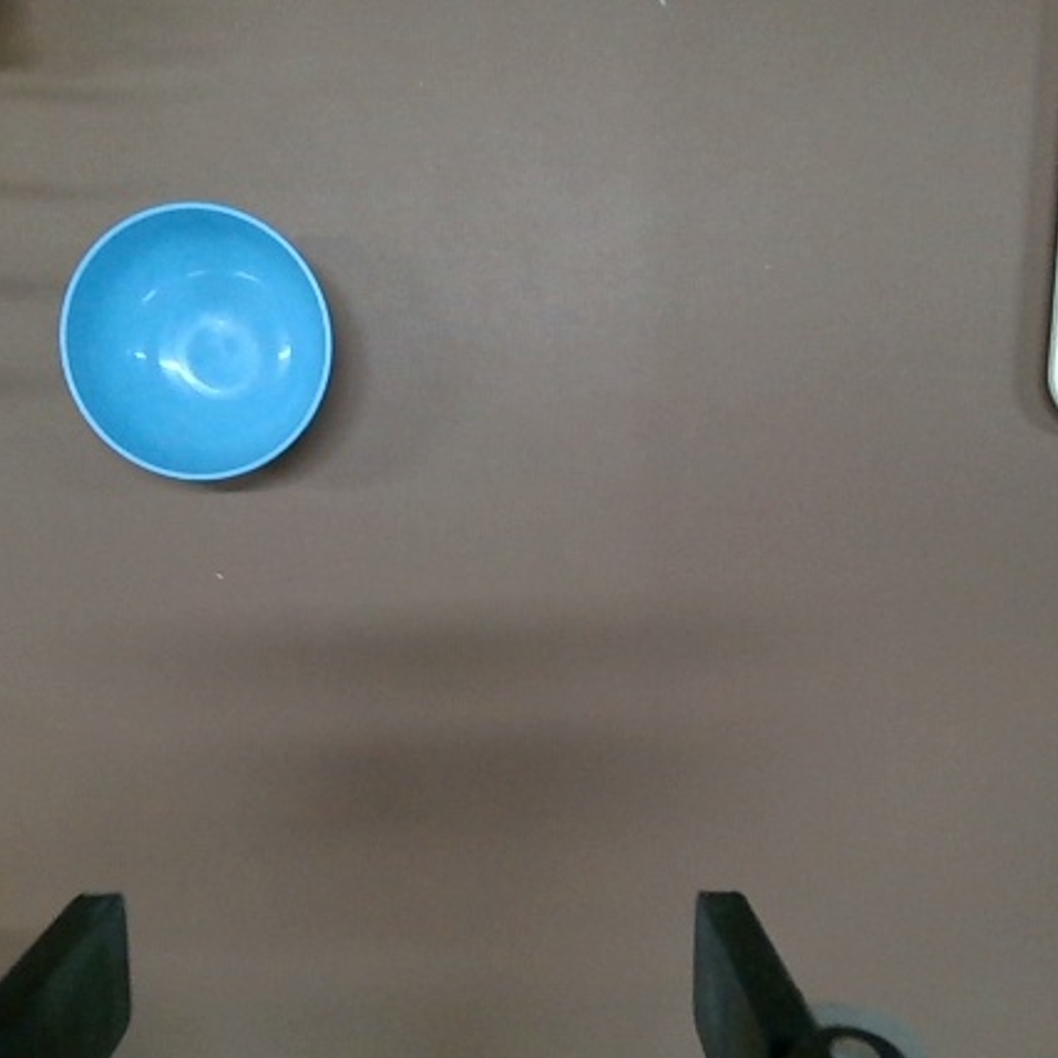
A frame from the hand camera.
how wide would u say the blue bowl at (x=194, y=326) is
=> 133 mm
What distance separates the blue bowl at (x=194, y=326) from the camera?
=> 509 mm
